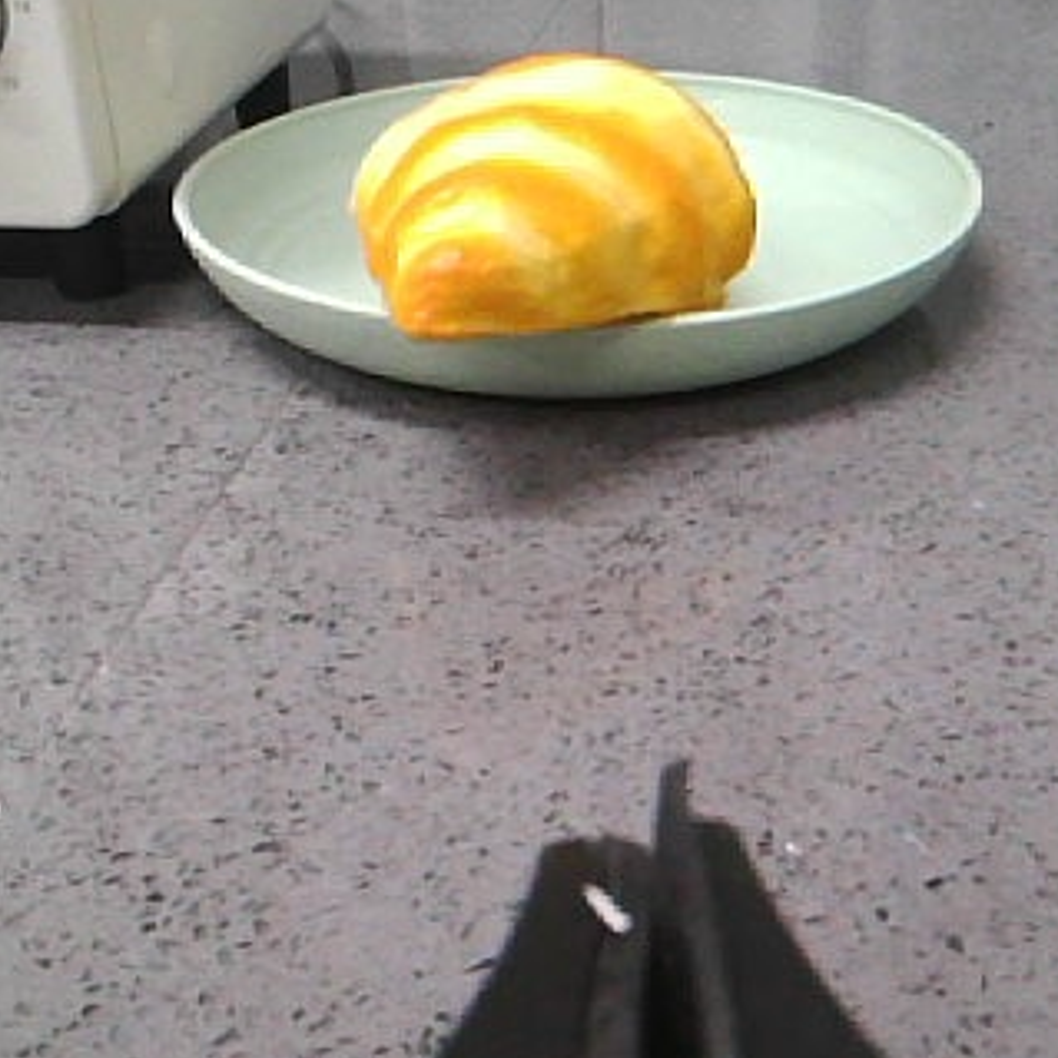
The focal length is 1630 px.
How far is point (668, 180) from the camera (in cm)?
31.8
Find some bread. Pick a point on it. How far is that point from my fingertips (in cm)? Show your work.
Where the fingertips would meet: pixel (655, 960), depth ≈ 11.7 cm
Bread: pixel (562, 194), depth ≈ 29.9 cm
Ahead = object depth - fingertip depth = 29.9 - 11.7 = 18.2 cm
Right of the fingertips ≈ -1.2 cm
Down from the fingertips ≈ -9.0 cm
Total distance = √(ahead² + right² + down²) = √(18.2² + (-1.2)² + (-9.0)²) = 20.3 cm
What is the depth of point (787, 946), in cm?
9.5
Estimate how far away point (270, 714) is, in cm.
25.7
